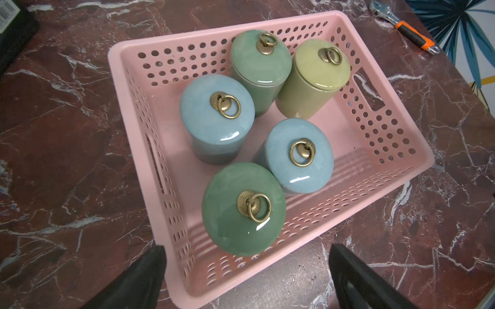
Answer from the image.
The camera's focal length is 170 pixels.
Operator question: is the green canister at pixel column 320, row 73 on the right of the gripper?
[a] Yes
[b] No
[a] Yes
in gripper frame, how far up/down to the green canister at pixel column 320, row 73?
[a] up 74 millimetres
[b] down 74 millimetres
[a] up 74 millimetres
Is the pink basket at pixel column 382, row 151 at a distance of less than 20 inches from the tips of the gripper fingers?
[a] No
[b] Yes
[b] Yes
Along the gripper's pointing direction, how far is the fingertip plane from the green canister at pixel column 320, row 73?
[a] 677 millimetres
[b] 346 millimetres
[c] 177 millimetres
[c] 177 millimetres
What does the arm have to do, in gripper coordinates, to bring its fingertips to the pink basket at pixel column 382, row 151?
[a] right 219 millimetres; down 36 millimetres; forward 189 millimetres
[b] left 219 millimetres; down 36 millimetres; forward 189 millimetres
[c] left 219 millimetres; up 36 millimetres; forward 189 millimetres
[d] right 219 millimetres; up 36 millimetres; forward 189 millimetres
[a] right 219 millimetres; down 36 millimetres; forward 189 millimetres
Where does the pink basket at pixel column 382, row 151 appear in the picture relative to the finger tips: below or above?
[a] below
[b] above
[b] above
